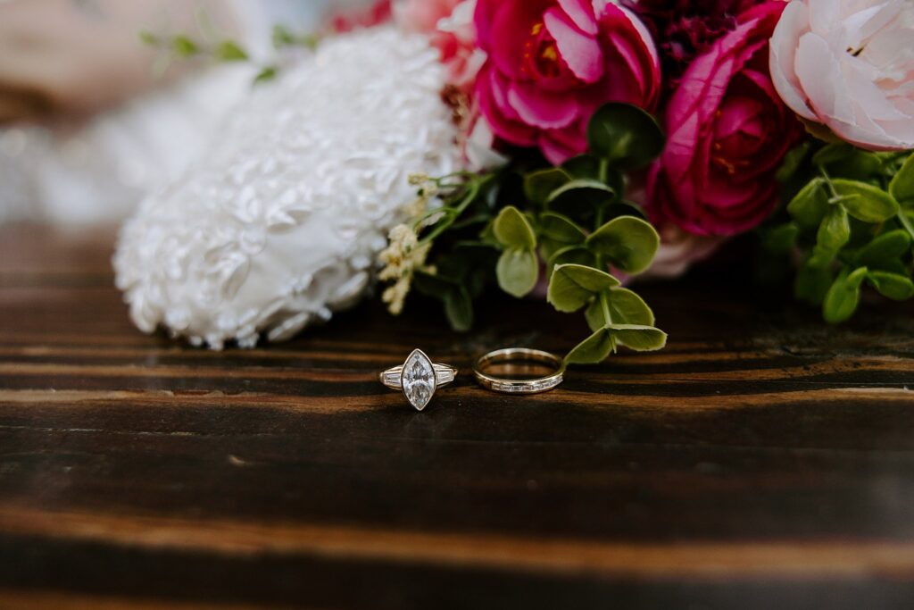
- the green leaf at pixel (625, 136) z distance from camera: 21.8 centimetres.
- the wedding band at pixel (519, 383) distance from lens: 20.4 centimetres.
- the engagement ring span across: 1.7 centimetres.
- the green leaf at pixel (625, 136) width: 2.0 centimetres.
